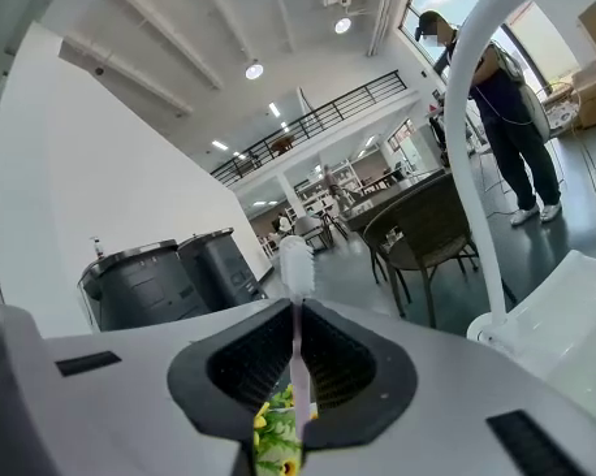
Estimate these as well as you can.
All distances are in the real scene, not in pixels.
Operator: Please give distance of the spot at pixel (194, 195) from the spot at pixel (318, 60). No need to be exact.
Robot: Somewhere around 6.2 meters.
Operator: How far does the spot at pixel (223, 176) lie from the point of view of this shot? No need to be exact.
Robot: Its depth is about 6.5 meters.
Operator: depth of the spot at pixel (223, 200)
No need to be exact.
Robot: Its depth is about 3.8 meters.
